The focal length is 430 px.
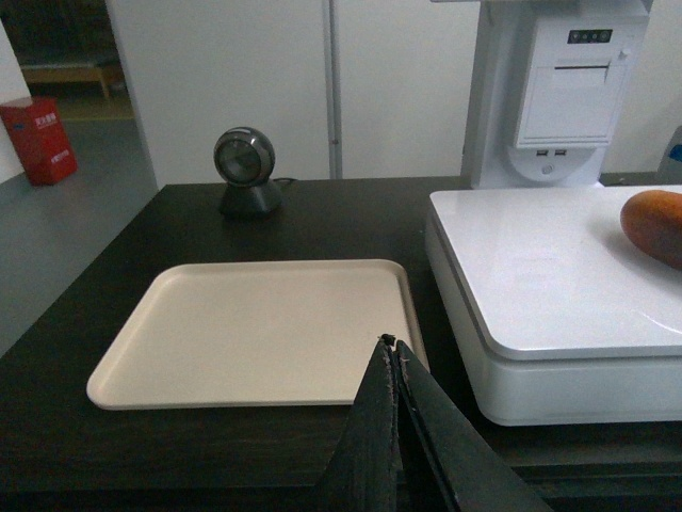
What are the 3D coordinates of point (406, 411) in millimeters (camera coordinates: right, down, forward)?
(10, 28, 83)

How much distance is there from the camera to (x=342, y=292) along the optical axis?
495 millimetres

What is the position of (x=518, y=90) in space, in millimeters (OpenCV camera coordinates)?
(198, -210, 513)

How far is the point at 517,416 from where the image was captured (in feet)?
1.031

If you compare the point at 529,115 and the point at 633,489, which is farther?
the point at 529,115

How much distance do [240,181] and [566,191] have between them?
459mm

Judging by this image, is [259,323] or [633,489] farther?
[259,323]

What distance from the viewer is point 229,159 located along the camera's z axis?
2.152 feet

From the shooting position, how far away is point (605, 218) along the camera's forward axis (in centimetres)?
45.7

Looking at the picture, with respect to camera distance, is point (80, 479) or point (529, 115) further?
point (529, 115)

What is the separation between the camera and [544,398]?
308 millimetres

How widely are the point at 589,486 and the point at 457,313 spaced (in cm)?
16.2

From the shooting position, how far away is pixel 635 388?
30.6cm

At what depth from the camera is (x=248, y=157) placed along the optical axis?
64.9 cm

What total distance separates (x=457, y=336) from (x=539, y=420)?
9.8cm

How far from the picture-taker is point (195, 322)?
46.0cm

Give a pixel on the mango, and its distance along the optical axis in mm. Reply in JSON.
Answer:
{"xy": [654, 226], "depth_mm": 365}

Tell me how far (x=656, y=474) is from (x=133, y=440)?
1.311ft
